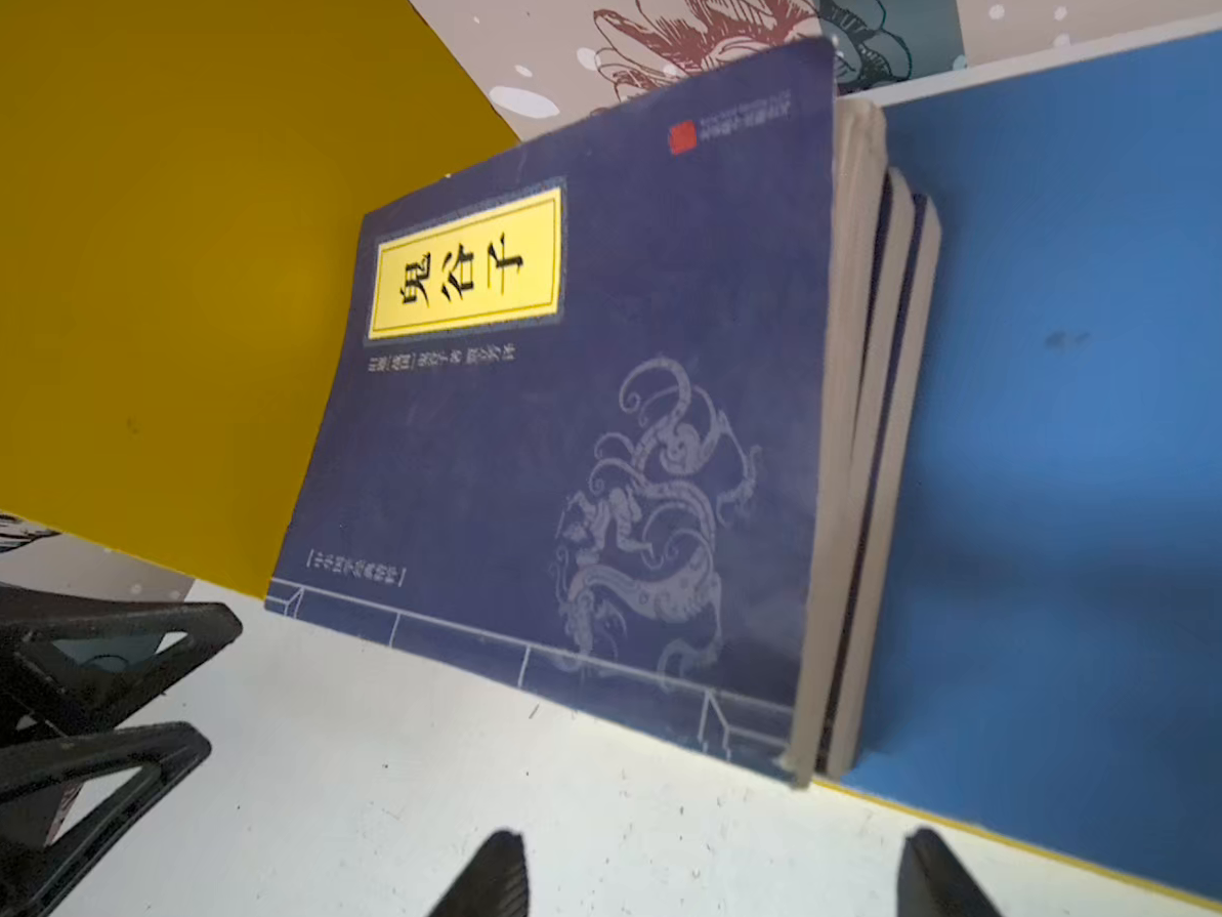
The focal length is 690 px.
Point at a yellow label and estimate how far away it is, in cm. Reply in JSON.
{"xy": [474, 273], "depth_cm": 19.9}
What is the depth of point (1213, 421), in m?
0.146
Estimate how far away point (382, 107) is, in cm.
24.6
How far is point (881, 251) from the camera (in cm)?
15.6
